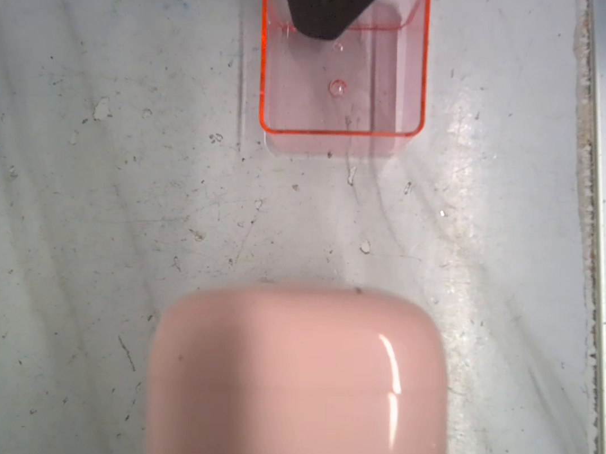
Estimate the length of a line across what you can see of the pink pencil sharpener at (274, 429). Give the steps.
Actual size ≈ 4.9 cm
Opposite edges: (146, 429), (446, 429)
Size in the image = 446 - 146 = 300 px
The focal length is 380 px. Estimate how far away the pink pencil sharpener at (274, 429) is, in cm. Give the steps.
Distance from the camera = focal length × actual size / size in the image = 380 × 4.9 / 300 = 6.2 cm
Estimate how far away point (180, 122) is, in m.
0.14
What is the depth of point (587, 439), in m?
0.13
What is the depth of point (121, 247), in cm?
14.1
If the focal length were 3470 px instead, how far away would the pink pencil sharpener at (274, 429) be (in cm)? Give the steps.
Distance from the camera = focal length × actual size / size in the image = 3470 × 4.9 / 300 = 56.7 cm
